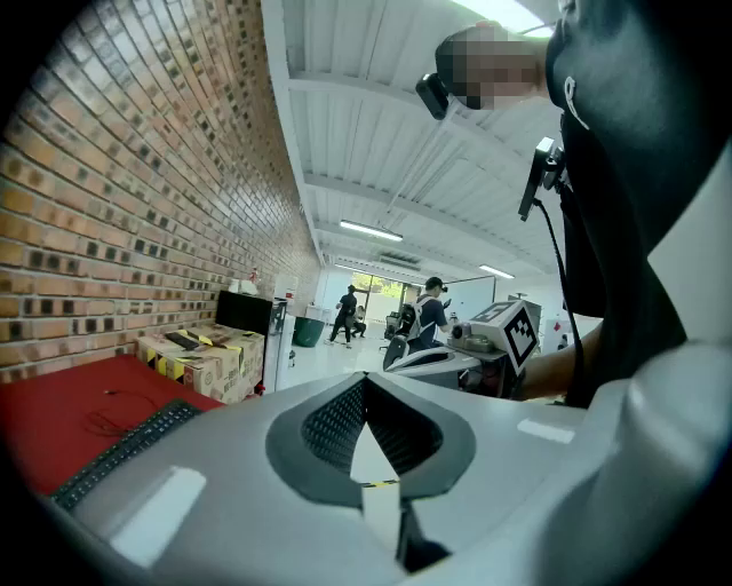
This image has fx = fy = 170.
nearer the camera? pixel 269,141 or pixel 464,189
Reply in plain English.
The closer one is pixel 269,141.
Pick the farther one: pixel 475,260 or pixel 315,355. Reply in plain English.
It's pixel 475,260.
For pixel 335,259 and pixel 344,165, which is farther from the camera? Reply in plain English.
Pixel 335,259 is further.
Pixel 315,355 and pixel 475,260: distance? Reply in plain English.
That's roughly 4.62 metres.
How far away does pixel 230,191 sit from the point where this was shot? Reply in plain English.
It's roughly 0.86 metres from the lens.
